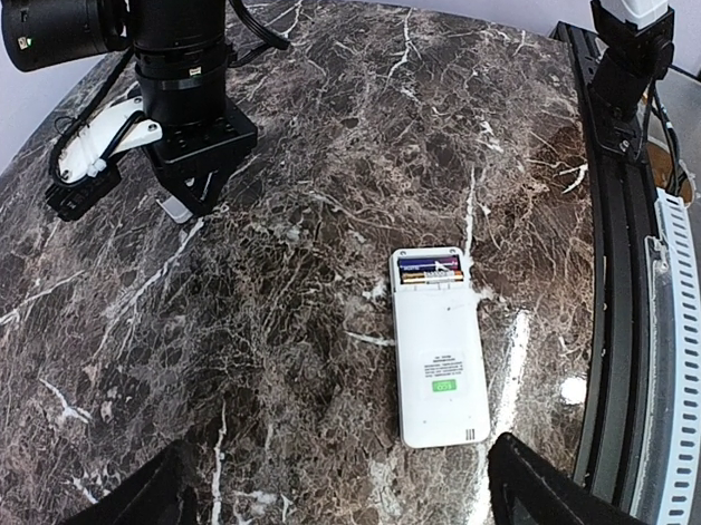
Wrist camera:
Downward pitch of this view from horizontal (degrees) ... 62°
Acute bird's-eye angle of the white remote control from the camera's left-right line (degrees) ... 88°
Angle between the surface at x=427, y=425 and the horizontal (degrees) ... 1°
